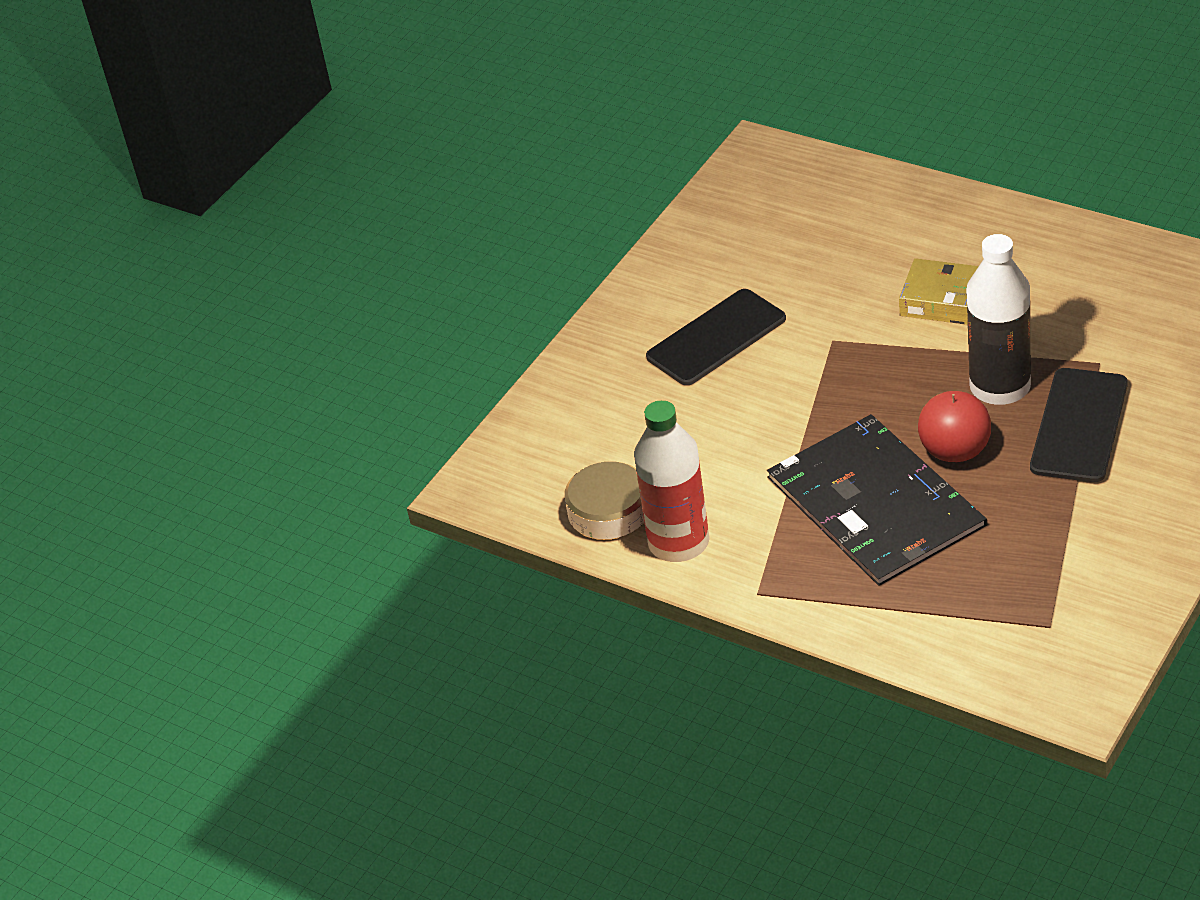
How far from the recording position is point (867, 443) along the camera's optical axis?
2615 millimetres

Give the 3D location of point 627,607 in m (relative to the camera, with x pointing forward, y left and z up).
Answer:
(3.542, -0.038, -0.218)

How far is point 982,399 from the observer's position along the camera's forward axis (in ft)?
8.703

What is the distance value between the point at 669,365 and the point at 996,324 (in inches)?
14.51

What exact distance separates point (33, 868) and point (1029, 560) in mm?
1501

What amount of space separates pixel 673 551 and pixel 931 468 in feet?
0.909

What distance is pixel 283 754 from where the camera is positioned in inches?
134.90

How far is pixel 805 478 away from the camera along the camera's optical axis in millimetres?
2590

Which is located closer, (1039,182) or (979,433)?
(979,433)

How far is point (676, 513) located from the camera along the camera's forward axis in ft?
8.196

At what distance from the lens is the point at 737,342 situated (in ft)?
9.048

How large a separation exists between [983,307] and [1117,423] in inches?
7.31

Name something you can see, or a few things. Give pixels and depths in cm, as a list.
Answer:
- can [604,501]: 257.0 cm
- phone [1079,425]: 259.9 cm

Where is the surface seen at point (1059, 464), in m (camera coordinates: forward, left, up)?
(2.563, -0.460, -0.015)

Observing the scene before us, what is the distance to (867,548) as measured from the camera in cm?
250.9

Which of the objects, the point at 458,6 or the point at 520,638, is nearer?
the point at 520,638

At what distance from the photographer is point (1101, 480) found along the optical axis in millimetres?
2549
